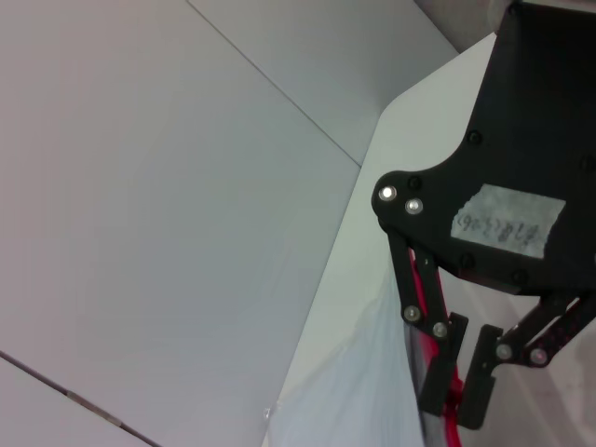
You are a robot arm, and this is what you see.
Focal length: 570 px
Tell me whether pixel (210, 369) is closer to the camera than pixel (248, 180). Return a boolean.
=> True
depth of pixel (257, 127)
Report lengths in inches.
=> 22.7 inches.
I want to know how far pixel (209, 371) is from the camera. Report lengths in inches.
=> 18.6 inches.
From the camera, how far is pixel (90, 215), in inches?
=> 17.4 inches.
Pixel (170, 74) — depth, in inches?
=> 20.6 inches.
